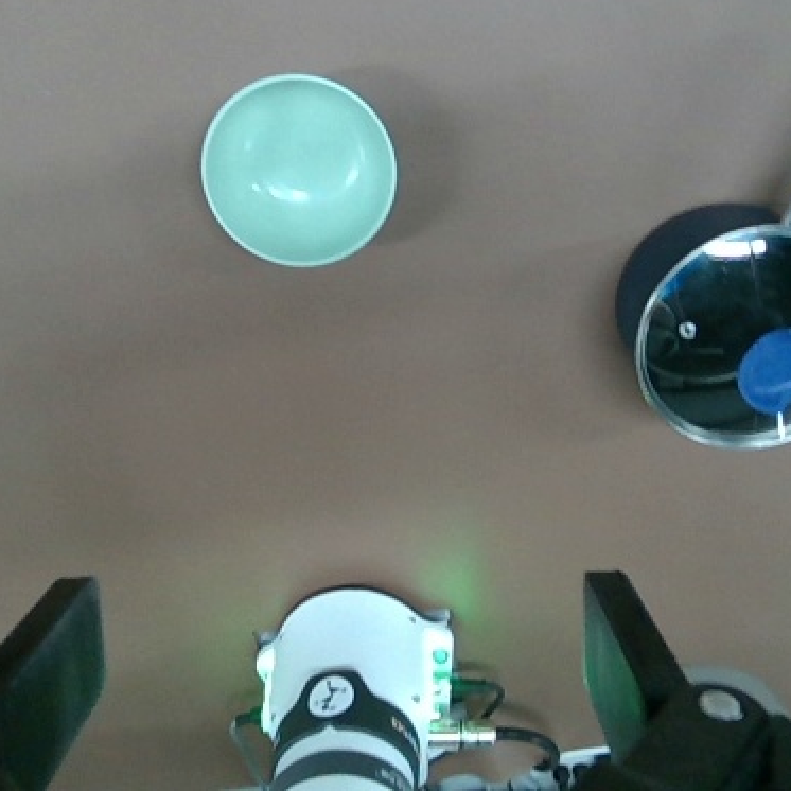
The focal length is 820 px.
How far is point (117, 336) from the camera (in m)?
0.670
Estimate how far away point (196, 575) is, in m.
0.757
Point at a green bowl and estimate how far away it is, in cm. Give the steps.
Location: (297, 153)
Edge pixels: (202, 170), (395, 170)
Span in the image = 395 - 202 = 193 px
Physical span ~ 13.6 cm
Distance = focal length * physical span / span in the image = 820 * 13.6 / 193 = 57.8 cm
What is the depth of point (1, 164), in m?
0.619
